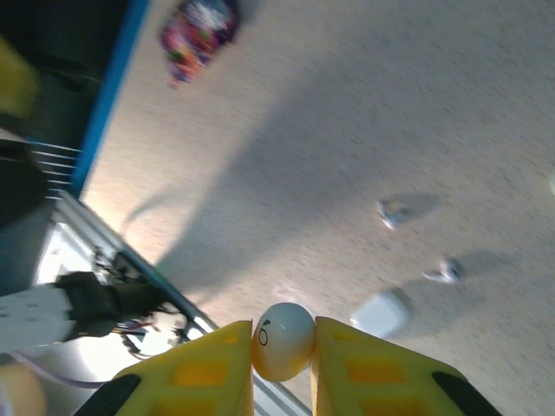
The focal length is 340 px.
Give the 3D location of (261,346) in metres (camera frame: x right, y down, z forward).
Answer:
(-0.004, 0.033, 0.083)

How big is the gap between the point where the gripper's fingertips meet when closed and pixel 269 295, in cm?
36.8

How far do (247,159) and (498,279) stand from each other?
1.076 feet

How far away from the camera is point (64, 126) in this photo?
64.4cm

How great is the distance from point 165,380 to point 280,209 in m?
0.388

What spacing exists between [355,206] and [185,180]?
275 mm

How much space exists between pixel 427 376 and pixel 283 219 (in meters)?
0.386

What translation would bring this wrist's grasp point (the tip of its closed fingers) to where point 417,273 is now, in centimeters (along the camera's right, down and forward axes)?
(14.8, 3.2, 27.1)

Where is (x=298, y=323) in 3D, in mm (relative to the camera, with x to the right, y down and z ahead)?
(5, 27, 83)

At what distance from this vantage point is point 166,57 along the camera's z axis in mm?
515

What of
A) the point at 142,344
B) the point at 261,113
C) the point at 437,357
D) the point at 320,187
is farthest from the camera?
the point at 142,344

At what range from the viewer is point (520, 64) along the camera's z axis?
0.324 m

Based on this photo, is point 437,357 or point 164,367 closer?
point 164,367

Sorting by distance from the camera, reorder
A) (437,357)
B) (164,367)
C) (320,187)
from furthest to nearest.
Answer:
(320,187) → (437,357) → (164,367)

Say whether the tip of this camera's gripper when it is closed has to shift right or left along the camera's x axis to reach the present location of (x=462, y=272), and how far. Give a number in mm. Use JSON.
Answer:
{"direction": "right", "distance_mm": 185}

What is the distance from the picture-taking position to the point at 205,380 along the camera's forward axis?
72 mm

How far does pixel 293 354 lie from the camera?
8.1 centimetres

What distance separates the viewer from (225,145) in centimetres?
49.7

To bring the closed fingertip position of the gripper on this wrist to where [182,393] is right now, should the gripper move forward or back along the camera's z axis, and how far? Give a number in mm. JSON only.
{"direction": "back", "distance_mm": 35}

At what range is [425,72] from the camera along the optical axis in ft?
1.201

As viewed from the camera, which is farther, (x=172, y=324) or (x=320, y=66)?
(x=172, y=324)

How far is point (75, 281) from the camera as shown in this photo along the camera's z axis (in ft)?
1.496

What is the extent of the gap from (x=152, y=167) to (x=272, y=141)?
23.6cm

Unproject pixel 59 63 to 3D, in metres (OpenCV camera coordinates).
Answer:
(-0.384, -0.259, 0.587)

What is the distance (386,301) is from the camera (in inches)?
14.39

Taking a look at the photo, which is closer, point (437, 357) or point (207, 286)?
point (437, 357)

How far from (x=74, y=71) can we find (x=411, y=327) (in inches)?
27.04
